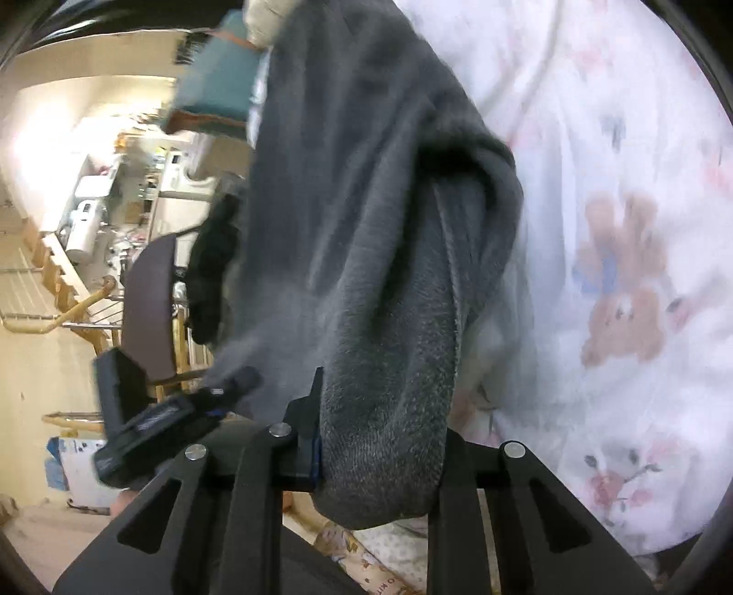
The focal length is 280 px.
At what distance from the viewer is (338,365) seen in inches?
3.23

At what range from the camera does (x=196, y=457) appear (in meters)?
0.06

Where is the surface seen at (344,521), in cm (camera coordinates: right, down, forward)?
(-0.3, 6.6, 6.7)

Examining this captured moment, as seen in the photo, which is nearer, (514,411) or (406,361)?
(406,361)

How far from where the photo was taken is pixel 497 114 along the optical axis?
115mm

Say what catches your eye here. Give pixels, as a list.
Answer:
- bedspread (596, 160)

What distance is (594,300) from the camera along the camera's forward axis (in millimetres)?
83

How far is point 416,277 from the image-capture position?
88 mm

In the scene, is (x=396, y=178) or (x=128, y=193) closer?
(x=396, y=178)

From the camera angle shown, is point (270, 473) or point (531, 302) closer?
point (270, 473)

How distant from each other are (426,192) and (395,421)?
7.8 centimetres

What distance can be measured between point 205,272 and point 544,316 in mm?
390

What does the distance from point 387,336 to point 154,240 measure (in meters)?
0.83

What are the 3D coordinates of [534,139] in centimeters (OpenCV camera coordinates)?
(8.8, -8.1, 10.0)

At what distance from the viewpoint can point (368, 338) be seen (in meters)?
0.09

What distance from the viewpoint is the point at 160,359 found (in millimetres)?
574

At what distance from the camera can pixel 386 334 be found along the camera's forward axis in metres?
0.09

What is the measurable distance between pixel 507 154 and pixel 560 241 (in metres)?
0.04
